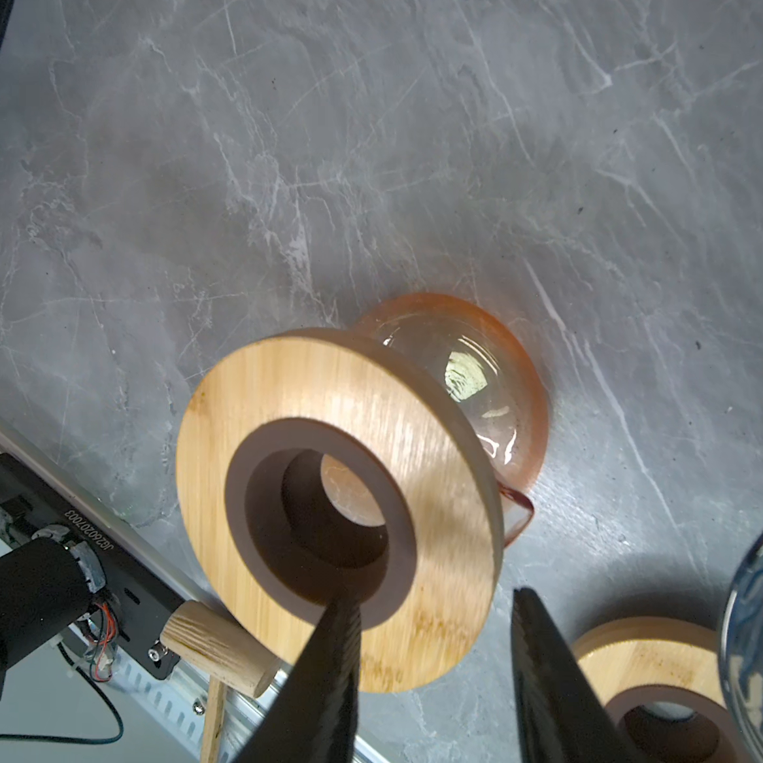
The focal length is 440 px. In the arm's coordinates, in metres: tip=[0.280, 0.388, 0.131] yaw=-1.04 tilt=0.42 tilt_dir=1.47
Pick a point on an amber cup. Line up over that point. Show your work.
Amber cup: at (500, 395)
Where the gripper would land: (459, 567)
Error right in the image ~ -0.011 m (measured parallel to the ground, though from here the point appears right of the landing spot)
Error up in the image ~ 0.012 m
Image right, in the arm's axes = (cos(yaw), sin(yaw)) = (cos(-1.04), sin(-1.04)) = (0.506, -0.862)
Image up, in the arm's axes = (-sin(yaw), cos(yaw)) = (0.862, 0.506)
Move = error right * image right + error up * image up = -0.011 * (0.506, -0.862) + 0.012 * (0.862, 0.506) = (0.005, 0.016) m
New position = tip + move = (0.280, 0.388) + (0.005, 0.016) = (0.285, 0.404) m
Distance to move = sqrt(0.005**2 + 0.016**2) = 0.017 m
Lined up to begin with (within 0.02 m)? 0.017 < 0.02, so yes
